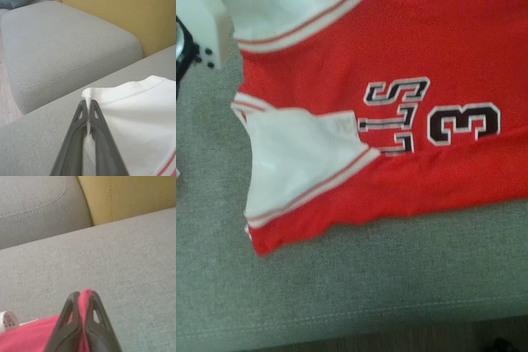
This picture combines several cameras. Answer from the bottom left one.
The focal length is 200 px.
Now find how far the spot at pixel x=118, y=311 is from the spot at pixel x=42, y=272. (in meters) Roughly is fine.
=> About 0.10 meters
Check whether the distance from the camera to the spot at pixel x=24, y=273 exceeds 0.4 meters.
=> No
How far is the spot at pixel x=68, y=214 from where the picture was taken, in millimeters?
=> About 429 millimeters
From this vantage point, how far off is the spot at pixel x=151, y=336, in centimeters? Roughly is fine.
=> About 16 centimeters
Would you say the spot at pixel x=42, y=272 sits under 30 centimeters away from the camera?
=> Yes
